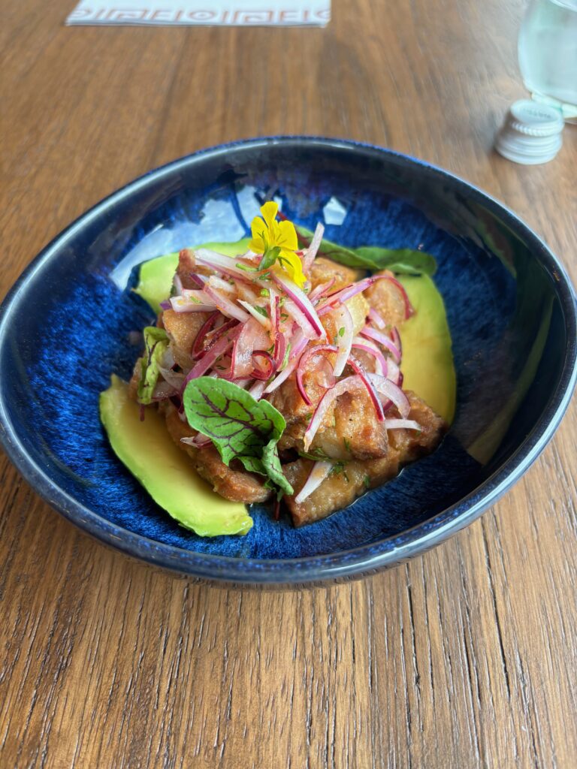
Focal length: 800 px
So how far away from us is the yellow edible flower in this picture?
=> approximately 246 mm
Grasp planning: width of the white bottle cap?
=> approximately 32 mm
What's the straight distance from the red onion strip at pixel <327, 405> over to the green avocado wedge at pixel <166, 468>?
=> approximately 52 mm
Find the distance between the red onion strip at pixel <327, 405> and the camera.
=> approximately 241 mm
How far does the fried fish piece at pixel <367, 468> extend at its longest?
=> approximately 55 mm
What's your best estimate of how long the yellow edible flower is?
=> approximately 27 mm
